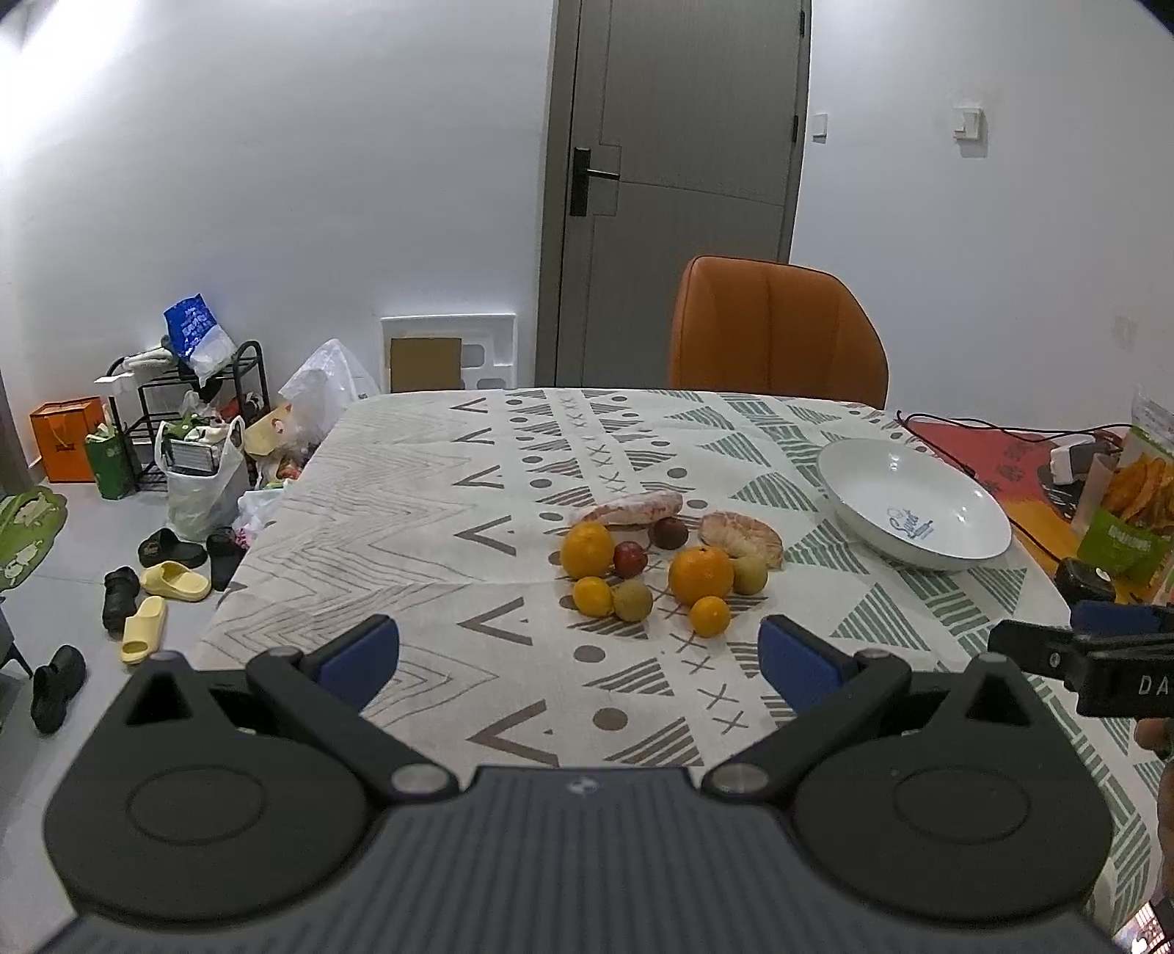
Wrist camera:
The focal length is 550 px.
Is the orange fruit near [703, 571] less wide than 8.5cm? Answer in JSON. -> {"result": true}
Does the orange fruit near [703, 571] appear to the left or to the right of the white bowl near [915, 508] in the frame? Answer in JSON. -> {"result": "left"}
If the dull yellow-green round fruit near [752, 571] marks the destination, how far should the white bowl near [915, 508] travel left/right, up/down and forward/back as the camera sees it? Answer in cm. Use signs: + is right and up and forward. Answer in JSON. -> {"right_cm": -21.5, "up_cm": -3.7, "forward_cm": -11.4}
